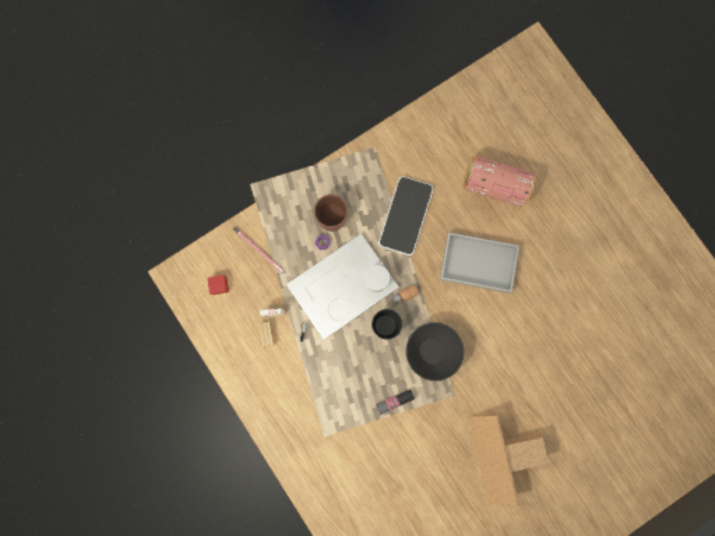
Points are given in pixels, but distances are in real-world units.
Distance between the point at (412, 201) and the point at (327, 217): 0.165m
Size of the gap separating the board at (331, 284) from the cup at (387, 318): 0.021m
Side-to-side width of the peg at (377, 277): 0.045m
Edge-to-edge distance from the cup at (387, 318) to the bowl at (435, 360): 0.019m
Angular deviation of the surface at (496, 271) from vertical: 90 degrees
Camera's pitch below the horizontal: 83 degrees
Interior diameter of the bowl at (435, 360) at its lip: 0.100m
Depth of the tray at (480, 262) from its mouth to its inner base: 0.024m
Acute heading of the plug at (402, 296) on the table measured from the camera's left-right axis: 27 degrees
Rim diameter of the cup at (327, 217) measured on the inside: 0.057m
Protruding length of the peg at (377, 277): 0.048m
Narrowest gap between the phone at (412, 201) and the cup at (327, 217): 0.071m
